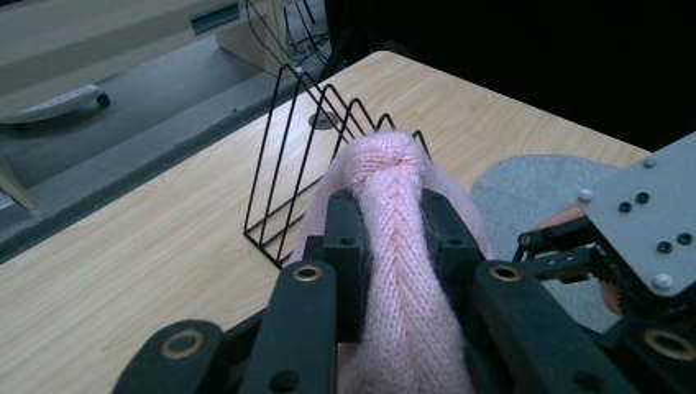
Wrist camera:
in the picture how much farther away the spot at (399, 53) is than the spot at (521, 143)
117.6 centimetres

Distance between the spot at (448, 355) and the spot at (406, 314) please
1.2 centimetres

how far is it the spot at (521, 143) to the spot at (462, 84)
17.0 centimetres

Which object lies further away from the lens, the spot at (406, 314) or the spot at (35, 329)?
The spot at (35, 329)

